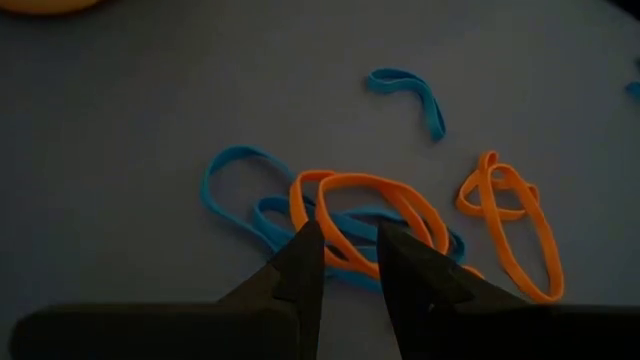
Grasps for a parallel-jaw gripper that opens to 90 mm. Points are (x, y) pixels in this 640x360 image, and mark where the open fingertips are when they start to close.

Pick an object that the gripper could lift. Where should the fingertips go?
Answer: [[466, 253], [553, 215]]

